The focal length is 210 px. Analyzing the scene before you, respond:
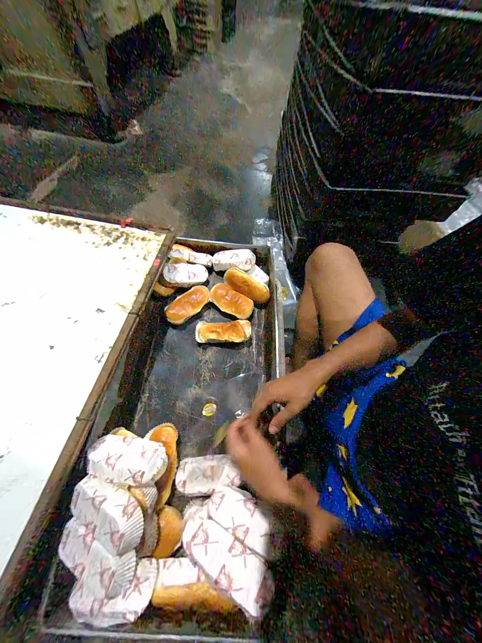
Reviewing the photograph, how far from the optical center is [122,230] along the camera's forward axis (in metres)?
0.579

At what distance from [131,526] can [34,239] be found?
69.1cm

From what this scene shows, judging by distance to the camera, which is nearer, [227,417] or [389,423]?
[389,423]

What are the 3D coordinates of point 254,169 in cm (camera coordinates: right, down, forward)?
(4.7, -51.6, 70.9)

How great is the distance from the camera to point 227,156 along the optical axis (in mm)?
646

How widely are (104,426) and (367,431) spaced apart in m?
0.532

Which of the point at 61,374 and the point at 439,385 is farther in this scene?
the point at 61,374

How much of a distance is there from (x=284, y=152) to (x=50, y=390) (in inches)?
33.77

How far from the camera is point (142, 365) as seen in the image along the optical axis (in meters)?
0.530

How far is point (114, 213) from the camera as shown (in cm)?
55.4

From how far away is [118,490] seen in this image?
34.8 cm

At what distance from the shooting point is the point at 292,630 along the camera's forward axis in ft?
0.886

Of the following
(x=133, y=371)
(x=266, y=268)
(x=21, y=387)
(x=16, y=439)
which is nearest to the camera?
(x=16, y=439)

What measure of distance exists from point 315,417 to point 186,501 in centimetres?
32.4

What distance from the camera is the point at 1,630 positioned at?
0.932 ft

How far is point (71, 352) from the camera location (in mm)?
422

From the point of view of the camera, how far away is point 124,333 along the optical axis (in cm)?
45.2

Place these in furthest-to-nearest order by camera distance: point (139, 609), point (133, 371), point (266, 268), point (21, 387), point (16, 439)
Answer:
1. point (266, 268)
2. point (133, 371)
3. point (21, 387)
4. point (16, 439)
5. point (139, 609)

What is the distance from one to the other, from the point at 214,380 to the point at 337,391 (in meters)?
0.297

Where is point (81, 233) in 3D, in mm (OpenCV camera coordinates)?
(-430, -236, 567)

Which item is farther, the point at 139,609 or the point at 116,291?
the point at 116,291

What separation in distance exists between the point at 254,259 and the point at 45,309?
53.2 centimetres

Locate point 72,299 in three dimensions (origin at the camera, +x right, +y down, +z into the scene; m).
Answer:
(-0.382, -0.050, 0.475)
